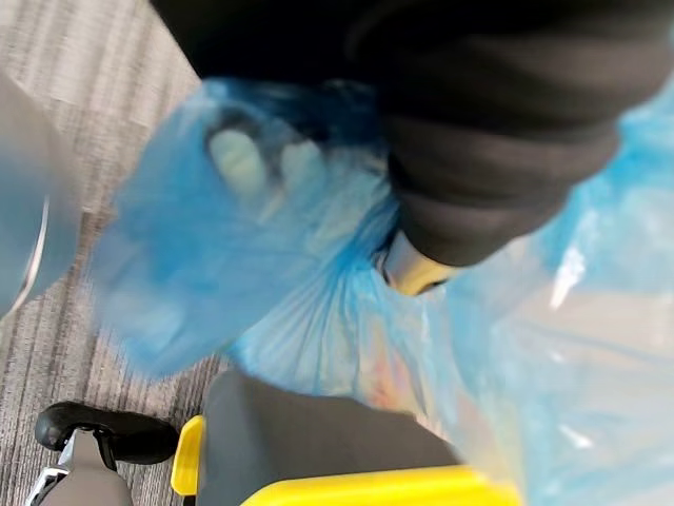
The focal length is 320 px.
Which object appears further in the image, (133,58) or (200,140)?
(133,58)

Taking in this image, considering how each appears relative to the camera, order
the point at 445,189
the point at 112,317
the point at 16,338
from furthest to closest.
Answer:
1. the point at 16,338
2. the point at 112,317
3. the point at 445,189

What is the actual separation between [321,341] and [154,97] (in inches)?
23.83

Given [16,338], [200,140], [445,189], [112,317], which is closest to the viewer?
[445,189]

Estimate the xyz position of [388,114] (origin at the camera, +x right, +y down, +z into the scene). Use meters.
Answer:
(0.008, -0.028, 0.060)

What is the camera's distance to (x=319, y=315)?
13.7 centimetres

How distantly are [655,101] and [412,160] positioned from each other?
18.8cm

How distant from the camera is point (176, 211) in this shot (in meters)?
0.093

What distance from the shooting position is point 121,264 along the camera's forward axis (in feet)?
0.388

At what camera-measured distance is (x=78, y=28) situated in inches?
19.92

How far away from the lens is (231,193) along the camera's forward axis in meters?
0.087

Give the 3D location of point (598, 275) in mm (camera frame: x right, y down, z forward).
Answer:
(134, 7, 170)

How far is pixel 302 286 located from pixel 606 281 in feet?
0.522

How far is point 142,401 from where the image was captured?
0.532 m

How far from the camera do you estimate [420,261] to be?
85 mm

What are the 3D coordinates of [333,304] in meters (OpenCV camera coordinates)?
(-0.006, 0.018, 0.135)

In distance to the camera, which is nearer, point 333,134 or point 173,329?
point 333,134

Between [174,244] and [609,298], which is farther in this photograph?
[609,298]

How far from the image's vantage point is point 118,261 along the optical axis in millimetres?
118

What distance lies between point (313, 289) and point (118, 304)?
7.6 centimetres

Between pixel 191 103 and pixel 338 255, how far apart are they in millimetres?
57

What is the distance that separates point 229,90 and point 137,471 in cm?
68.2

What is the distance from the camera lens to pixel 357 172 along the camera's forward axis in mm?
84
